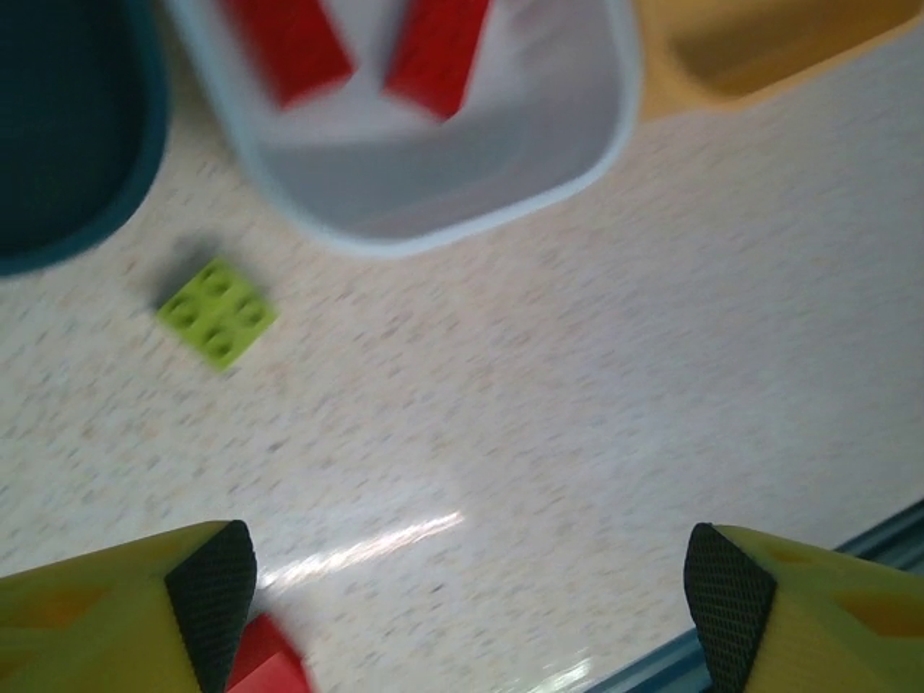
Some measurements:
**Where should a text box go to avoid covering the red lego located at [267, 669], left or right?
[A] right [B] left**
A

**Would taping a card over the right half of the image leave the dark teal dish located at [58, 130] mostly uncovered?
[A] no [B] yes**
B

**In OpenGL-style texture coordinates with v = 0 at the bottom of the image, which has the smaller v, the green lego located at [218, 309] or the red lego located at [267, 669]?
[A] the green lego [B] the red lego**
B

